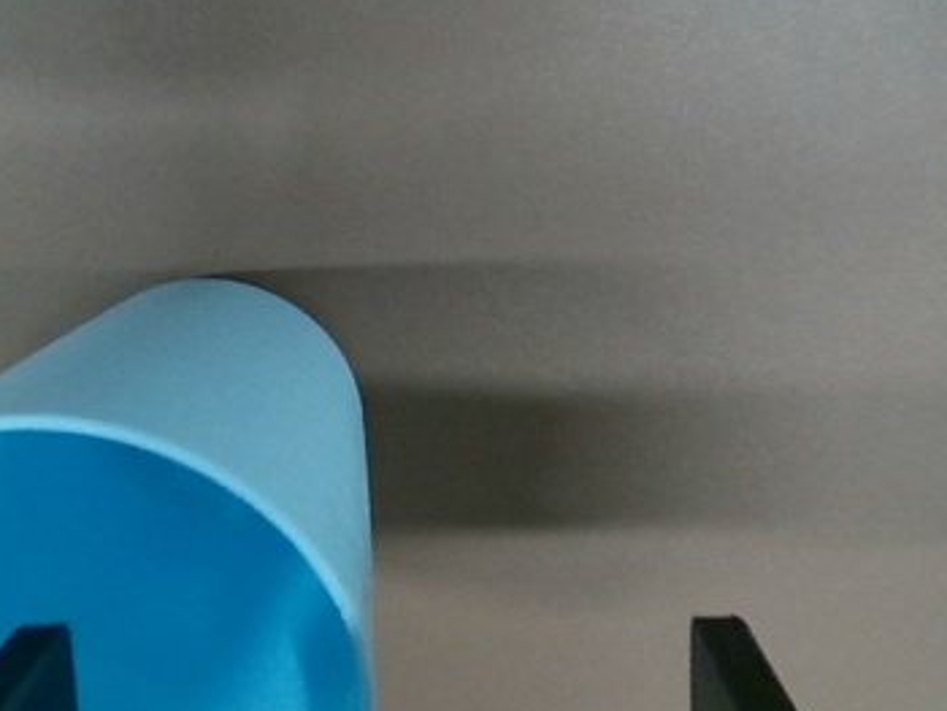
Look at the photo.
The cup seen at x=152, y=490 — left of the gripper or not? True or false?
true
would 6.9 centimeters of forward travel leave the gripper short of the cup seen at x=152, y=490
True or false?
false
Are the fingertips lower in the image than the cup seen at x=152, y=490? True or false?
true
